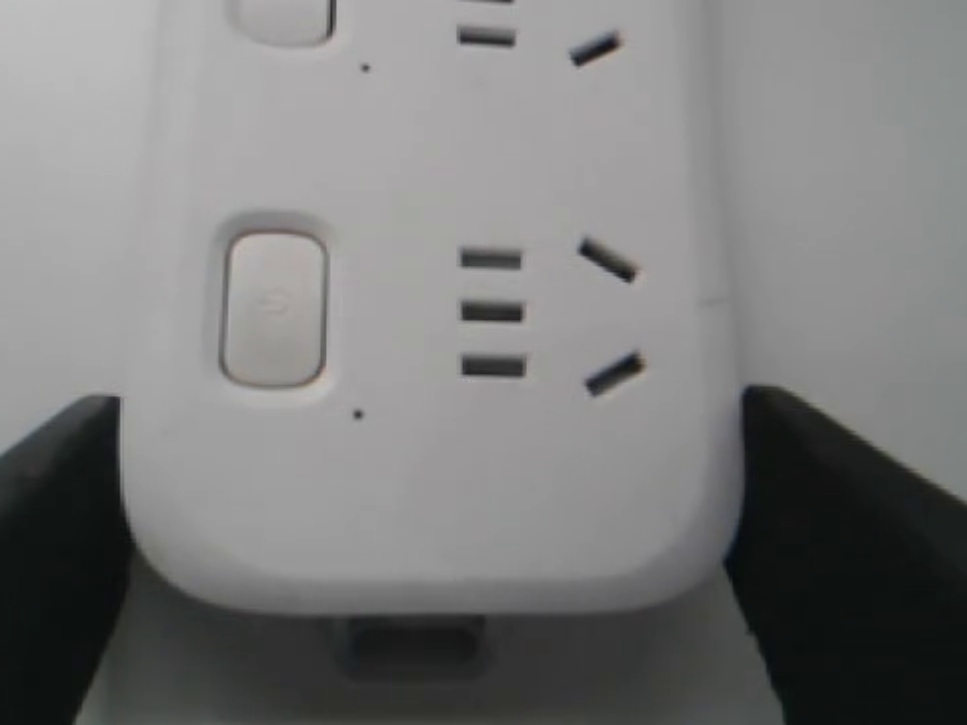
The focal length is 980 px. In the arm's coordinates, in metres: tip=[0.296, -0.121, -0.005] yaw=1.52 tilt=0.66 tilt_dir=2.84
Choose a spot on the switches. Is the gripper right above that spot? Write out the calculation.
Switches: at (277, 307)
Spot straight below the gripper: (434, 504)
Gap right in the image ≈ -0.020 m
Gap up in the image ≈ 0.020 m
Image right, in the arm's axes = (cos(yaw), sin(yaw)) = (cos(1.52), sin(1.52)) = (0.051, 0.999)
Image up, in the arm's axes = (-sin(yaw), cos(yaw)) = (-0.999, 0.051)
Move = gap right × image right + gap up × image up = -0.020 × (0.051, 0.999) + 0.020 × (-0.999, 0.051) = (-0.021, -0.019) m
Goal = tip + move = (0.296, -0.121) + (-0.021, -0.019) = (0.275, -0.140) m
Distance to move = √((-0.021)² + (-0.019)²) = 0.028 m
Lined up (within 0.02 m)? 0.028 ≥ 0.02, so no
